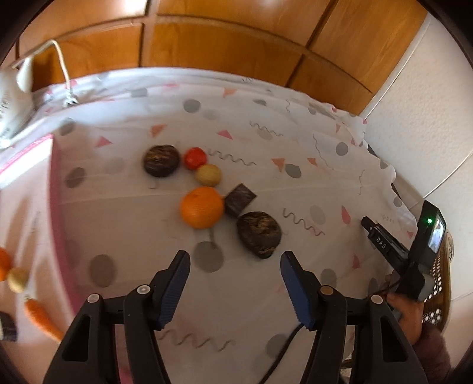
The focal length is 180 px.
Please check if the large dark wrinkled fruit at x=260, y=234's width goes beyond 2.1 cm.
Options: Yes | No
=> Yes
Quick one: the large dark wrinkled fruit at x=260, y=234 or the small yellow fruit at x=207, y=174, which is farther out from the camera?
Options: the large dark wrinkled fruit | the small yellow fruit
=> the small yellow fruit
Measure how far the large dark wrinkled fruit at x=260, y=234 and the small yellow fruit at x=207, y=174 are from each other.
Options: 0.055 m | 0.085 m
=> 0.085 m
